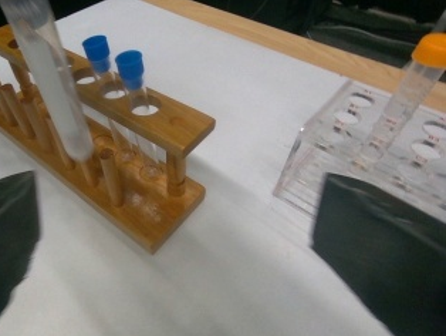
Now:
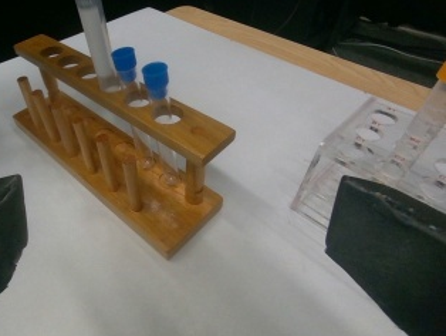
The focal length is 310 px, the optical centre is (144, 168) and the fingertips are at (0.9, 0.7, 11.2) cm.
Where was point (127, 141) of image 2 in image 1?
[104, 134]
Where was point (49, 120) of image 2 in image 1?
[21, 115]
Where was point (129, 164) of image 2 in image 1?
[108, 159]
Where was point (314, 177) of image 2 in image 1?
[295, 163]
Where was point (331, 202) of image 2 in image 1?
[312, 188]
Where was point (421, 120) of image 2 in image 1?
[396, 101]
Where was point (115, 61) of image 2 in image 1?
[87, 51]
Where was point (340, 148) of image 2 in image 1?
[319, 133]
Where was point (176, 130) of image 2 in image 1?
[155, 121]
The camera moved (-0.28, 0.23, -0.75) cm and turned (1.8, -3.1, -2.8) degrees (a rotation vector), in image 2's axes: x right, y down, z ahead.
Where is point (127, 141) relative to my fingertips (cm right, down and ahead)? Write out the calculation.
Match in image 1: (104, 134)
Lens distortion: small
With the camera's turn undone = (104, 134) rotated by (-1.8, 3.1, 2.8) degrees = (122, 142)
Shift in x = 122 - 127 = -5 px, too small to triangulate
Depth by eye ≈ 30.8 cm
Right of the camera = (x - centre x) × depth / focal length = (127 - 144) × 30.8 / 310 = -1.7 cm
Down from the camera = (y - centre y) × depth / focal length = (141 - 168) × 30.8 / 310 = -2.7 cm
From the fingertips = (right, down, depth) - fingertips = (-1.7, -2.7, 30.8) - (0.9, 0.7, 11.2) = (-2.6, -3.4, 19.6) cm
Between the fingers? no
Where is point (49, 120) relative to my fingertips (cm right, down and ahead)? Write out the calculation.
Match in image 1: (21, 115)
Lens distortion: small
With the camera's turn undone = (21, 115) rotated by (-1.8, 3.1, 2.8) degrees = (43, 121)
Shift in x = 43 - 49 = -6 px, too small to triangulate
Depth by eye ≈ 29.2 cm
Right of the camera = (x - centre x) × depth / focal length = (49 - 144) × 29.2 / 310 = -8.9 cm
Down from the camera = (y - centre y) × depth / focal length = (120 - 168) × 29.2 / 310 = -4.5 cm
From the fingertips = (right, down, depth) - fingertips = (-8.9, -4.5, 29.2) - (0.9, 0.7, 11.2) = (-9.8, -5.2, 18.0) cm
Between the fingers? no
